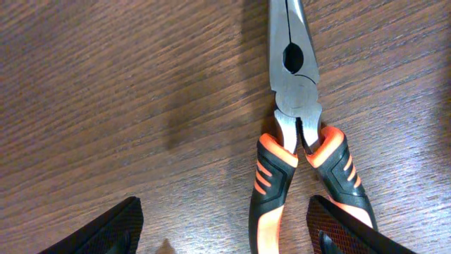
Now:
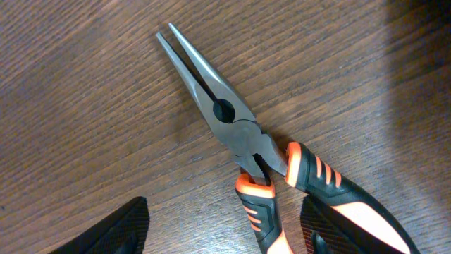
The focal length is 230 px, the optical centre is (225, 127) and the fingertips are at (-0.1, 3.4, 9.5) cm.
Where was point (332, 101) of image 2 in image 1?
[382, 74]
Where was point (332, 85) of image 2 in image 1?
[385, 56]
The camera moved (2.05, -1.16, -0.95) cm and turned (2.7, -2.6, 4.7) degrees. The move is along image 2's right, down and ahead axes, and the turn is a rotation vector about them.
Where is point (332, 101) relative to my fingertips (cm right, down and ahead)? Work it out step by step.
Same point in image 1: (382, 74)
Lens distortion: small
Corrected for the turn = (382, 74) rotated by (-2.7, 2.6, -4.7) degrees = (391, 70)
Parallax in x = 391 − 332 = 59 px
Pixels from centre = 391 − 225 = 166 px
Depth = (focal length × move right − pixels from centre × move ahead) / parallax = (230 × 2.05 − 166 × (-0.95)) / 59 = (471.5 − (-157.7)) / 59 = 629.2 / 59 = 10.7 cm
Right of the camera = (x − centre x) × depth / focal length = (332 − 225) × 10.7 / 230 = 5.0 cm
Down from the camera = (y − centre y) × depth / focal length = (101 − 127) × 10.7 / 230 = -1.2 cm
Offset = (right, down, depth) − fingertips = (5.0, -1.2, 10.7) − (-0.1, 3.4, 9.5) = (5.1, -4.6, 1.2) cm
Between the fingers? no
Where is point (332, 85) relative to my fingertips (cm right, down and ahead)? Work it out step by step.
Same point in image 1: (385, 56)
Lens distortion: small
Corrected for the turn = (385, 56) rotated by (-2.7, 2.6, -4.7) degrees = (392, 52)
Parallax in x = 392 − 332 = 60 px
Pixels from centre = 392 − 225 = 167 px
Depth = (focal length × move right − pixels from centre × move ahead) / parallax = (230 × 2.05 − 167 × (-0.95)) / 60 = (471.5 − (-158.65)) / 60 = 630.15 / 60 = 10.5 cm
Right of the camera = (x − centre x) × depth / focal length = (332 − 225) × 10.5 / 230 = 4.9 cm
Down from the camera = (y − centre y) × depth / focal length = (85 − 127) × 10.5 / 230 = -1.9 cm
Offset = (right, down, depth) − fingertips = (4.9, -1.9, 10.5) − (-0.1, 3.4, 9.5) = (5.0, -5.3, 1.0) cm
Between the fingers? no
